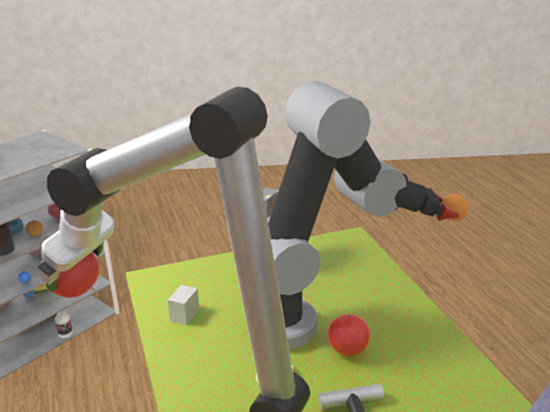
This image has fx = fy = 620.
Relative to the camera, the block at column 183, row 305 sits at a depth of 4.1ft.
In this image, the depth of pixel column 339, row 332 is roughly 3.8ft.
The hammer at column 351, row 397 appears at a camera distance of 3.5ft.
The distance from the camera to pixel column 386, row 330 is 4.1ft.
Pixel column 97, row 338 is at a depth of 8.1ft.
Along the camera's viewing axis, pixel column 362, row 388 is 3.5ft out.
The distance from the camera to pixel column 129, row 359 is 7.7ft.
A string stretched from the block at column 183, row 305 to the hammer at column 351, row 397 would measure 1.3ft.
